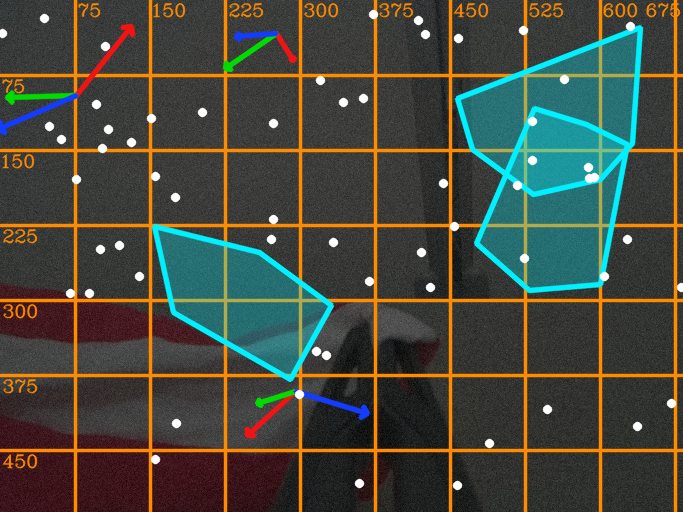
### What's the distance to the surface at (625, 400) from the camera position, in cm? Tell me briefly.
24.8 cm or so.

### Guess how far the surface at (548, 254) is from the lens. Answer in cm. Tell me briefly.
About 63.2 cm from the camera.

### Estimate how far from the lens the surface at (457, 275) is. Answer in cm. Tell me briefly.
Close to 69.8 cm.

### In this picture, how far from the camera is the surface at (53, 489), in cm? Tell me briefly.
11.9 cm, roughly.

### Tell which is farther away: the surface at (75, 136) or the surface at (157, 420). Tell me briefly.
That would be the surface at (75, 136).

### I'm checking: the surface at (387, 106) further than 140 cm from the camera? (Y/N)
N

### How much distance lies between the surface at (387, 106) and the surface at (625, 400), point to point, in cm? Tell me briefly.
Straight line: 45.9 cm.

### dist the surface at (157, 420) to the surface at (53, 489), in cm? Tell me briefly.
Best guess: 3.4 cm.

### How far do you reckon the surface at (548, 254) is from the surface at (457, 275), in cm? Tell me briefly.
Around 13.7 cm.

